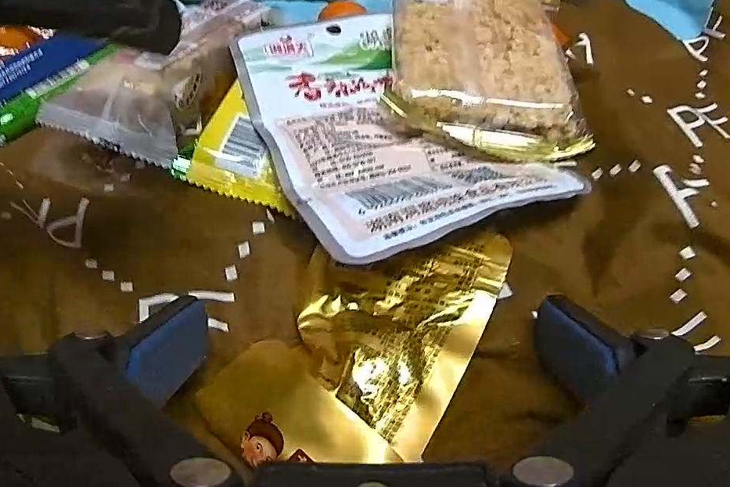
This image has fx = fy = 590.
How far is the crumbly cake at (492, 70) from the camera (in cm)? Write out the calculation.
True size ≈ 7.6 cm
Edge pixels: (393, 56), (573, 82)
Size in pixels = √((573 − 393)² + (82 − 56)²) = 182 px
Distance from the camera = focal length × true size ÷ size in pixels = 590 × 7.6 ÷ 182 = 24.6 cm
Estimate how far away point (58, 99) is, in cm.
20.8
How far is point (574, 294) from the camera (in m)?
0.179
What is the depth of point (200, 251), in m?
0.191
